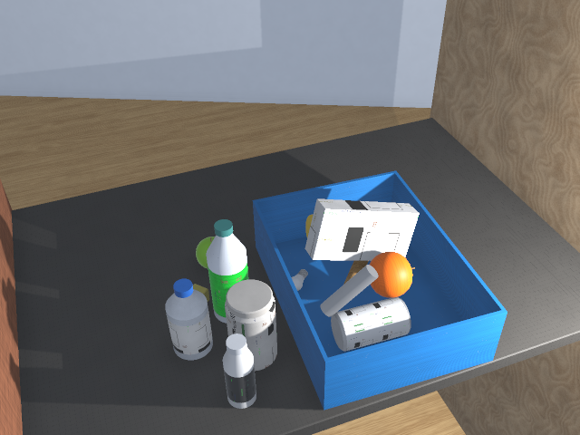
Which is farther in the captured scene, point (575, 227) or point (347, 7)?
point (347, 7)

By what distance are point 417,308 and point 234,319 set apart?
36.0 cm

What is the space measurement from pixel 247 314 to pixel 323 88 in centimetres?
262.9

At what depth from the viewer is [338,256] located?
1.08 m

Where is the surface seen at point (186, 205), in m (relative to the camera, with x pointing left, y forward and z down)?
(0.229, 1.383, -0.027)

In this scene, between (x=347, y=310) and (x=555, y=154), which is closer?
(x=347, y=310)

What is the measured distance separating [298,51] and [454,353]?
2.56 m

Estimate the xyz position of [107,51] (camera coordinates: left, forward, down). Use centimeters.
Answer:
(98.8, 339.3, -90.0)

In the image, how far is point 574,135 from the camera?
1182 mm

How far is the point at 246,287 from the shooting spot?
0.99 m

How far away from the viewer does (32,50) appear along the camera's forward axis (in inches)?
135.01

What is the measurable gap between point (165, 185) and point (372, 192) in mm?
484

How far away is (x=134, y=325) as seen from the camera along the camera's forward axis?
3.665 feet

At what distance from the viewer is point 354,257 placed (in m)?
1.09

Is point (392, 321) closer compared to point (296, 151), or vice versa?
point (392, 321)

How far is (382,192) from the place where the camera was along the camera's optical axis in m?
1.28

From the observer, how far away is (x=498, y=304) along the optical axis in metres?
0.98

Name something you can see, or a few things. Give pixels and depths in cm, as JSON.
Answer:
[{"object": "can", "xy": [371, 323], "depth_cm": 103.1}, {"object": "hammer", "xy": [350, 287], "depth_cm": 101.4}]
